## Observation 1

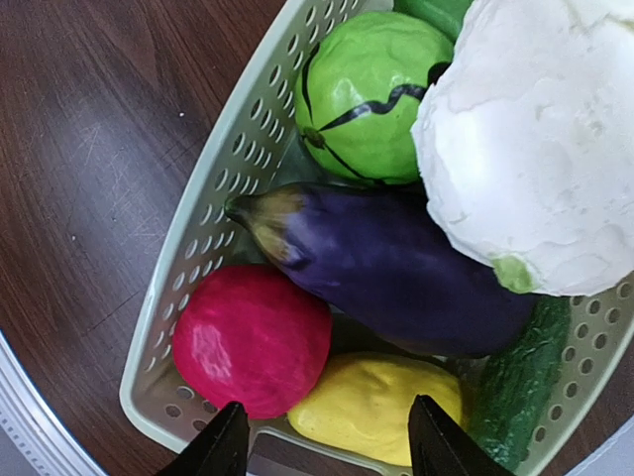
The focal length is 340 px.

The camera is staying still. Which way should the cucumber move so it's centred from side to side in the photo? left
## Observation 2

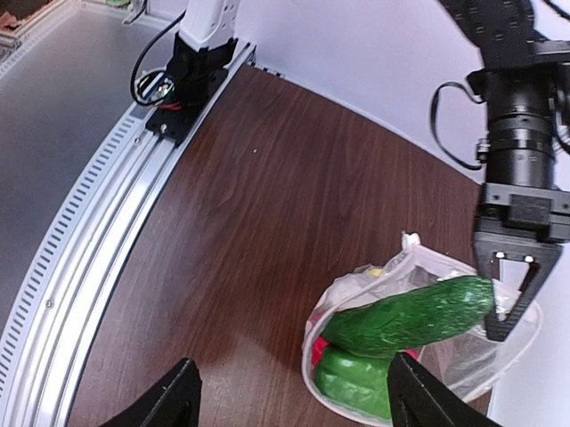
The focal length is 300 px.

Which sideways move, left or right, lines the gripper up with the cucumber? right
